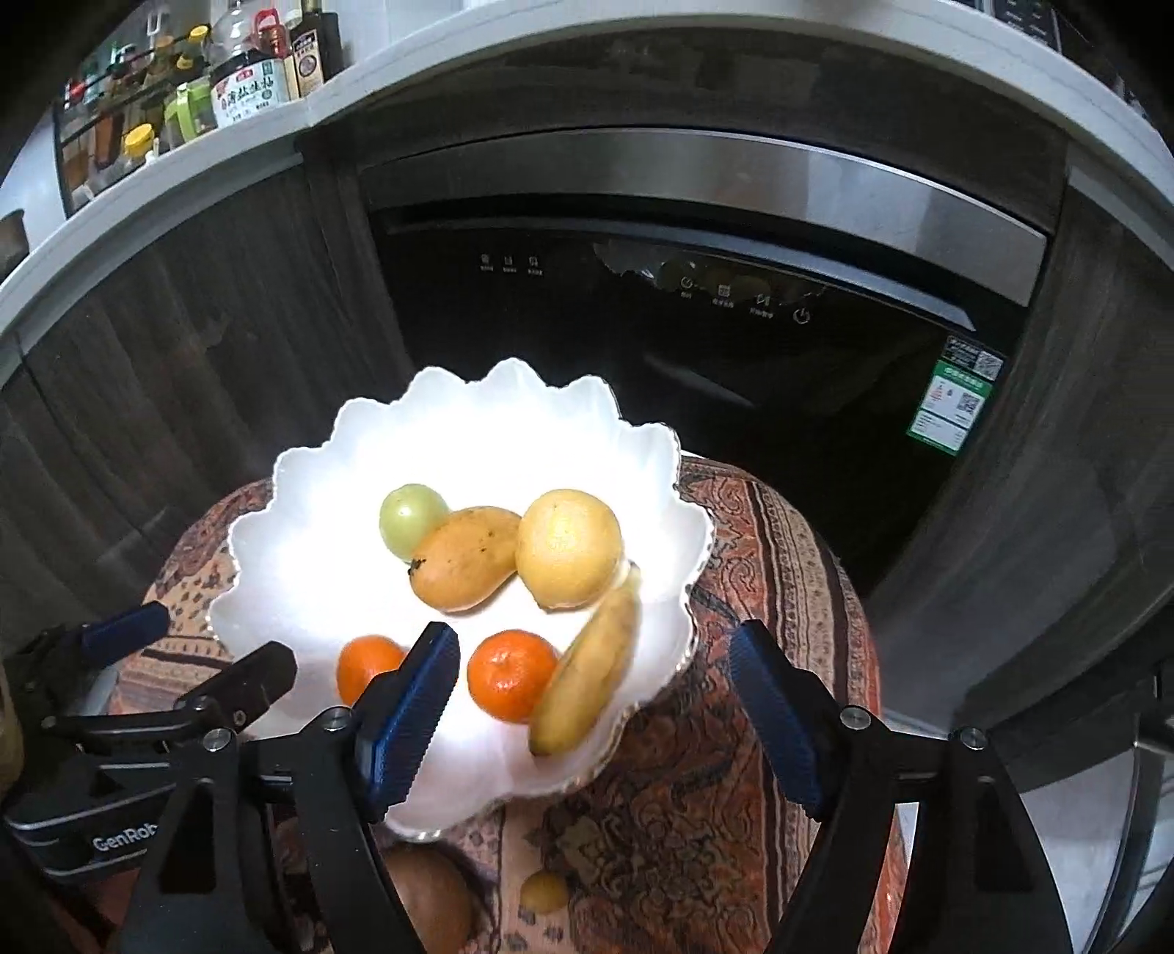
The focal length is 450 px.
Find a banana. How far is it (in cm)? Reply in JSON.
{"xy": [588, 674], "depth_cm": 18.1}
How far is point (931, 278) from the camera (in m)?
0.188
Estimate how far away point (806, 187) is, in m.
0.193
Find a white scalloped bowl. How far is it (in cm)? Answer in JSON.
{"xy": [320, 581], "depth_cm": 25.6}
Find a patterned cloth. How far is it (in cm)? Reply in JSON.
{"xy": [682, 849], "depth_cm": 16.3}
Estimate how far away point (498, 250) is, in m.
0.347
